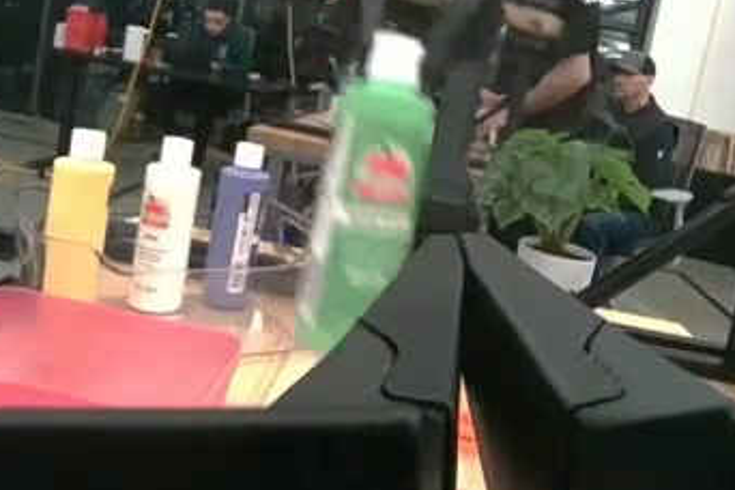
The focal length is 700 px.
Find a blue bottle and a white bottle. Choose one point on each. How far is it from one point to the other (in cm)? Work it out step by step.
Blue bottle: pixel (248, 185), depth: about 69.6 cm
White bottle: pixel (170, 175), depth: about 64.6 cm
Gap across the image: about 6.2 cm
Depth gap = 69.6 - 64.6 = 5.0 cm
Distance = sqrt(gap across the image^2 + depth gap^2) = sqrt(6.2^2 + 5.0^2) = 8.0 cm
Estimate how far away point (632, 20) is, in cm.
439.1
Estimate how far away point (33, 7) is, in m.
4.45
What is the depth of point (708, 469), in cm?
3.8
